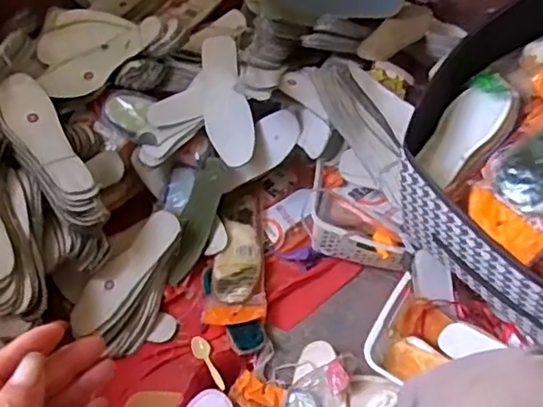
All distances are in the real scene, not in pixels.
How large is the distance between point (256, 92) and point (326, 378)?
0.403 meters

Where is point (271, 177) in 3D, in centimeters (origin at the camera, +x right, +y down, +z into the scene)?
(0.0, -4.3, 102.8)

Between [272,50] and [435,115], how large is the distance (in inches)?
12.68

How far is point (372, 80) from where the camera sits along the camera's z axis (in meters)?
0.896

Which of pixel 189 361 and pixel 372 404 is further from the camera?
pixel 189 361

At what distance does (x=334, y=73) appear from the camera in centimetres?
87.1

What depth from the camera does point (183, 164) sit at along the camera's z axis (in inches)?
37.63

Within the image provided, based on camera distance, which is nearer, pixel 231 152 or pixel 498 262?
pixel 498 262

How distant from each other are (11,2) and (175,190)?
21.55 inches

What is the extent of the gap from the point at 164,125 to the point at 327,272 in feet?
1.098

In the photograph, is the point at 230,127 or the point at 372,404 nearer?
the point at 372,404

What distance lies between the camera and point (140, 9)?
1.285m

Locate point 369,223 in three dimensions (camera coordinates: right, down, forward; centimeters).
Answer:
(14.1, 2.9, 85.9)

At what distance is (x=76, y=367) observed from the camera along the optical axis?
335 mm

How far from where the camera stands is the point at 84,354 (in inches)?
13.29

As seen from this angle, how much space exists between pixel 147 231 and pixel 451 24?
0.690m

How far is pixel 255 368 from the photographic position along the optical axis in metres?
0.850

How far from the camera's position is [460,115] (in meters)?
0.710

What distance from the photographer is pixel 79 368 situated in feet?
1.102

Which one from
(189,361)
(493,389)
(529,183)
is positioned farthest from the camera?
(189,361)

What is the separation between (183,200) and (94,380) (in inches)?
24.53

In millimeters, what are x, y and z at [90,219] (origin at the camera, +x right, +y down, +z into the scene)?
(-247, 23, 835)

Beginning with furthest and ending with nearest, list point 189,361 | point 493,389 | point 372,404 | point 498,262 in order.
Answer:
1. point 189,361
2. point 372,404
3. point 498,262
4. point 493,389
